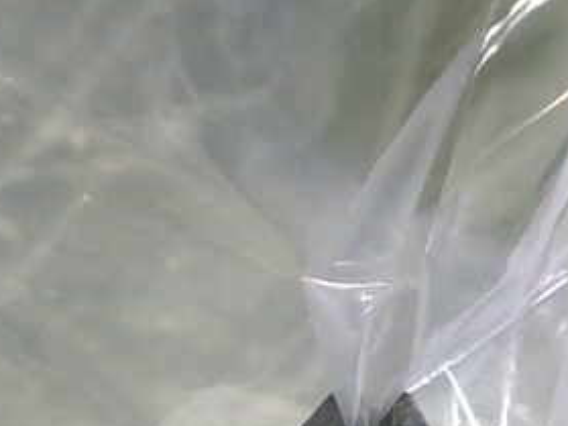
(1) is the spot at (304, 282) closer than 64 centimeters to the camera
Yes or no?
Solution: yes
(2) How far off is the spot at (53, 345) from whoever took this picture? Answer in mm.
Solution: 259 millimeters
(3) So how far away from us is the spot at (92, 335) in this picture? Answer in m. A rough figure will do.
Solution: 0.27 meters
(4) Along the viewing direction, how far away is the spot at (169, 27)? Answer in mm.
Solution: 262 millimeters
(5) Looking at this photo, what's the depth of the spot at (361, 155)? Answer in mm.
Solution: 313 millimeters
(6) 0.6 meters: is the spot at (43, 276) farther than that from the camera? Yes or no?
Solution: no
